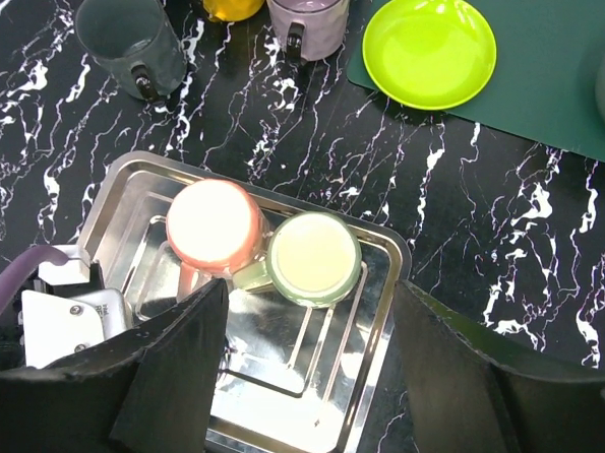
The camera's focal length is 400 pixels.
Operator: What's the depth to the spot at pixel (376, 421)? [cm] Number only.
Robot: 38.8
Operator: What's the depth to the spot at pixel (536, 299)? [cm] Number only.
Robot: 40.4
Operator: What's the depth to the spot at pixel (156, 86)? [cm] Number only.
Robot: 44.5
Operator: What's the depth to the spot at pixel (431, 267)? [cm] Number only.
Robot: 41.7
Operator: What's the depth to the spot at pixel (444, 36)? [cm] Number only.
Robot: 46.2
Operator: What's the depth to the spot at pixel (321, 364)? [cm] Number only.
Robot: 40.1
